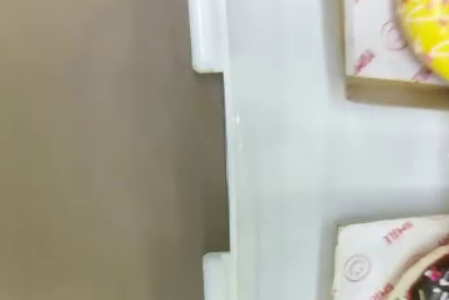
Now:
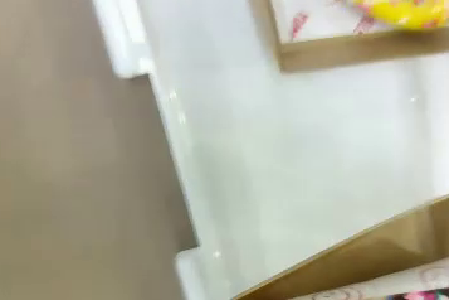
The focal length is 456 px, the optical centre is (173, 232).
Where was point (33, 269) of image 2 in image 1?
[54, 241]
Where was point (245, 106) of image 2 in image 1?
[301, 126]
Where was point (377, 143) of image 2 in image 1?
[412, 187]
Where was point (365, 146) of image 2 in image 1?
[400, 188]
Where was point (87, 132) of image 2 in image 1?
[144, 117]
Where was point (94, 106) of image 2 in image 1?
[158, 93]
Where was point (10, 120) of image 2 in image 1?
[71, 87]
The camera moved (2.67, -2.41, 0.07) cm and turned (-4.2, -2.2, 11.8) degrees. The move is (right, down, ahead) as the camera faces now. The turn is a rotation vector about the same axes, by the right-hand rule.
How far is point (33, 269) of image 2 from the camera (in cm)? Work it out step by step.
Same point in image 1: (54, 241)
Lens distortion: too large to triangulate
Depth by eye: about 28.6 cm
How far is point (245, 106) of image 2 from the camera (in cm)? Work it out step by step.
Same point in image 1: (301, 126)
Lens distortion: too large to triangulate
Depth by eye: about 23.7 cm
